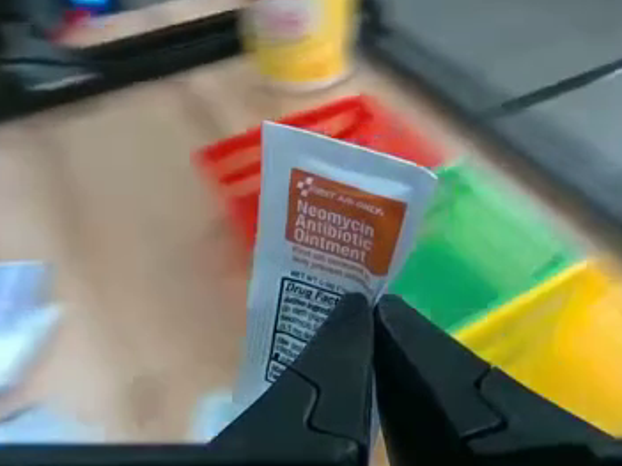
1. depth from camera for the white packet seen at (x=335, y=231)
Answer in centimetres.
11.2 centimeters
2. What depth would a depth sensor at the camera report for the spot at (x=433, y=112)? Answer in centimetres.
55.4 centimeters
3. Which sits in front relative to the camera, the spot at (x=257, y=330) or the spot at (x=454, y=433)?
the spot at (x=454, y=433)
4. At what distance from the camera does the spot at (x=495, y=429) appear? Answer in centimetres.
6.2 centimeters
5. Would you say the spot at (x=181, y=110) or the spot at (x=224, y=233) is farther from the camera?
the spot at (x=181, y=110)
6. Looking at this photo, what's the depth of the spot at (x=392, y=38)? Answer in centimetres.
64.3 centimeters
